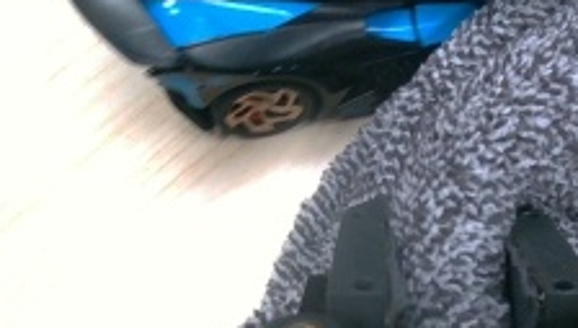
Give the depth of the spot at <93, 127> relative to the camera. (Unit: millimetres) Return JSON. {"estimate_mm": 138}
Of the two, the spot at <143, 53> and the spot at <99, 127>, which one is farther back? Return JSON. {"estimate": "spot at <99, 127>"}
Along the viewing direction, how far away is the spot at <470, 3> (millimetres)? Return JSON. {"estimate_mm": 117}
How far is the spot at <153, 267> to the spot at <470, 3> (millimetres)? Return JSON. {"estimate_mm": 87}
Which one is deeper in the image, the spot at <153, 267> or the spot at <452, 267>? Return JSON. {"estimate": "spot at <153, 267>"}
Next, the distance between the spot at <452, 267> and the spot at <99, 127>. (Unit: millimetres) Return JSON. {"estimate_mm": 95}
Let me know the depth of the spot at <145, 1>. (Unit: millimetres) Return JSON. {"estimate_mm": 117}
